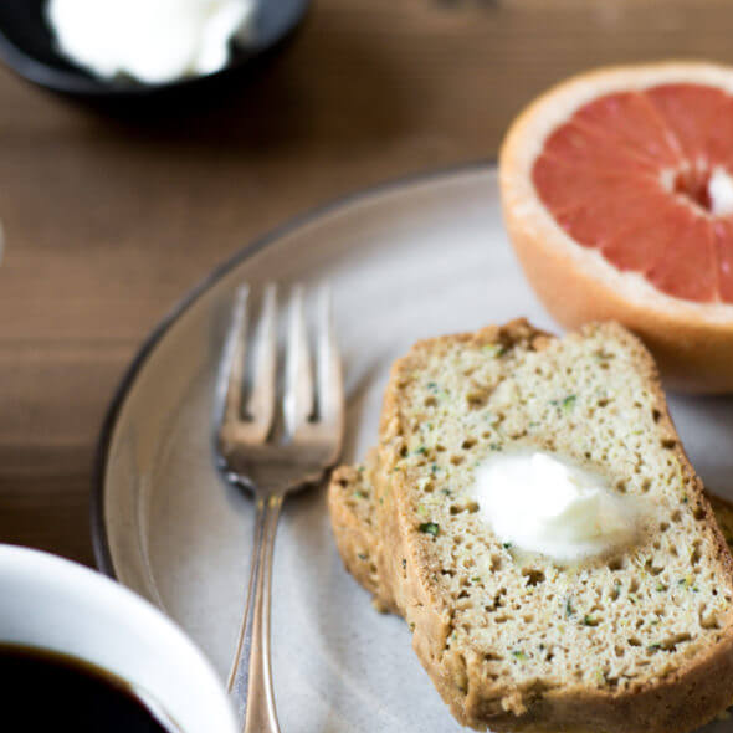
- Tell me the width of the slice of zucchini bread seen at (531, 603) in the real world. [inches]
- 2.9 inches
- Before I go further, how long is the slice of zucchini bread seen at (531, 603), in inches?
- 4.2 inches
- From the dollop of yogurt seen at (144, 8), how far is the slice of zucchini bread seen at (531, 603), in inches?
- 10.2 inches
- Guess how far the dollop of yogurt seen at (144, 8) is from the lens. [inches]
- 22.6 inches
